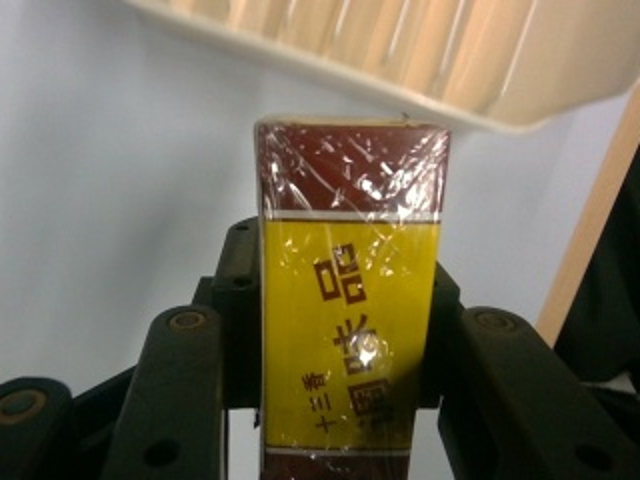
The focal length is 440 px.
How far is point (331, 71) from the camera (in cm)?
19.8
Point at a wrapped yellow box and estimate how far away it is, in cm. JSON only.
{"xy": [351, 309], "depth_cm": 7.2}
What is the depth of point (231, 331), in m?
0.082
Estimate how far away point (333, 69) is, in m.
0.197
